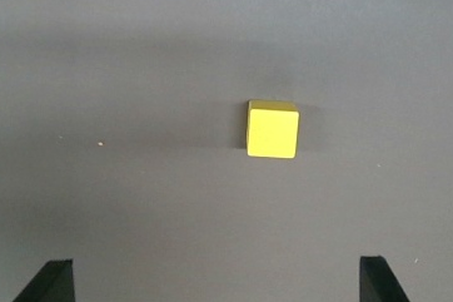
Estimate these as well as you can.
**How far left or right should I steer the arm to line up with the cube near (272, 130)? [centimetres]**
3.7 centimetres right

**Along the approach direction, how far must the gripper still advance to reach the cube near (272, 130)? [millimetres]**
~326 millimetres

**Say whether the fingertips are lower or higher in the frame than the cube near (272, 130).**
lower

